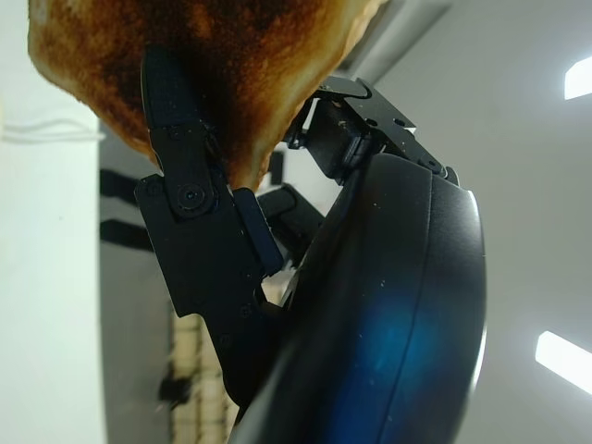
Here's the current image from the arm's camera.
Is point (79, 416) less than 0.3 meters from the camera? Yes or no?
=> no
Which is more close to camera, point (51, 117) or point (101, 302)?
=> point (51, 117)
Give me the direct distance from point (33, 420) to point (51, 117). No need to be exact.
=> ~0.40 meters
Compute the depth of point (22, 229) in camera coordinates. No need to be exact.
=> ~0.34 meters
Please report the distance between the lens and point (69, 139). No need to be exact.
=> ~0.42 meters
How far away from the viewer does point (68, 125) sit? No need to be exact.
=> ~0.42 meters
